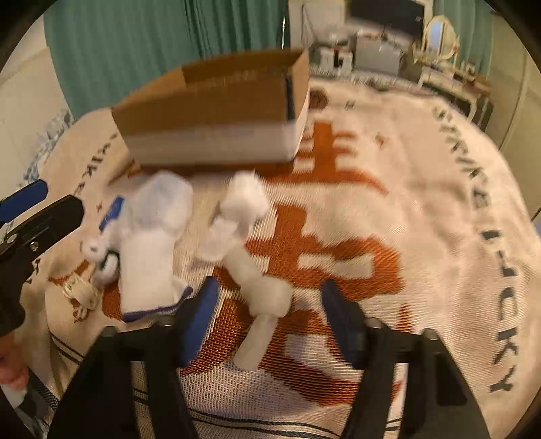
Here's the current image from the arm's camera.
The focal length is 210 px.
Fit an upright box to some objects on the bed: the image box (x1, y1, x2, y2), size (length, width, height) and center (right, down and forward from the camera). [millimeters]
- white cable bundle: [197, 171, 270, 263]; [79, 40, 31]; [-24, -1, 166] mm
- white translucent plastic object: [220, 171, 270, 226]; [45, 37, 31]; [-16, -14, 175] mm
- white translucent plastic object: [197, 216, 244, 263]; [39, 23, 17]; [-40, 18, 161] mm

